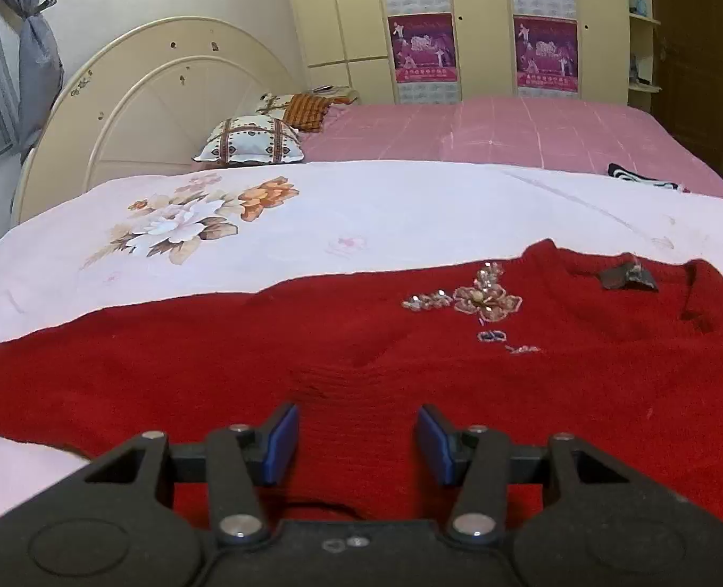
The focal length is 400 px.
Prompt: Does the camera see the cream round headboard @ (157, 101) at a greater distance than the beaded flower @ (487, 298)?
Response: Yes

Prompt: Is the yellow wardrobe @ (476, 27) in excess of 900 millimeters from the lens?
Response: Yes

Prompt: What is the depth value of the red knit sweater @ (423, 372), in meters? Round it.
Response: 0.15 meters

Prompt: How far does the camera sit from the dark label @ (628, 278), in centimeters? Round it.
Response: 21 centimeters

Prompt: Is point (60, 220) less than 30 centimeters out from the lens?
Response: No

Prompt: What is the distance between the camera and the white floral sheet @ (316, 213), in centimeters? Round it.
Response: 35 centimeters

